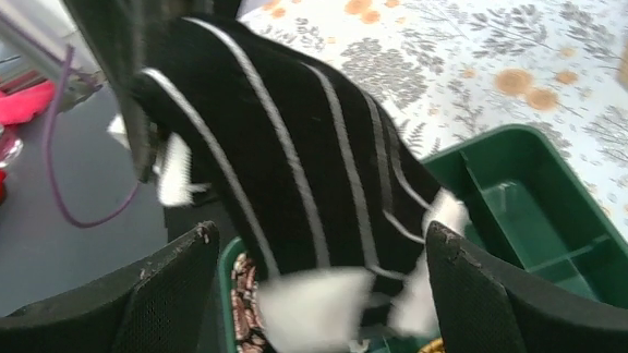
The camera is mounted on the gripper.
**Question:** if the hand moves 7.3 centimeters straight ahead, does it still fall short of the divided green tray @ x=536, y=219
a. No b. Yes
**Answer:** b.

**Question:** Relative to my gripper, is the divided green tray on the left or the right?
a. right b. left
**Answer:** a.

